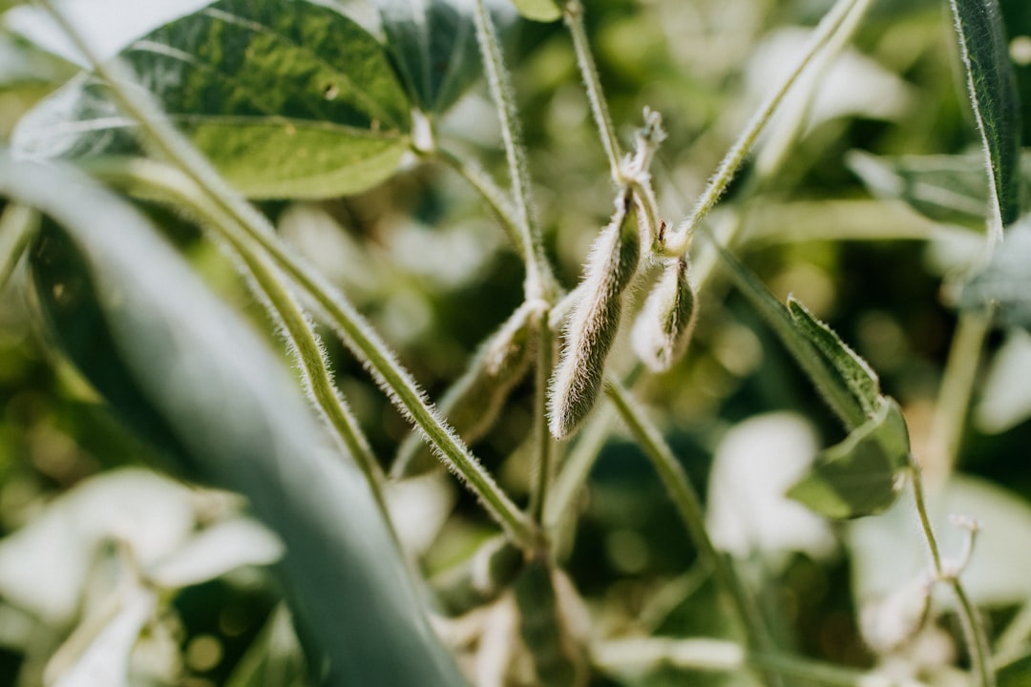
| camera-to-spot at pixel x=610, y=586 distance (meters) | 0.407 |
| nearer to lens (the fuzzy soybean pod at x=595, y=321 / the out-of-focus leaf at x=763, y=491) | fuzzy soybean pod |
| distance camera to the dark green leaf at x=859, y=468 (meters) | 0.231 |
| farther from camera (the spot at pixel x=151, y=491 vs the spot at pixel x=310, y=13) | spot at pixel x=151, y=491 |
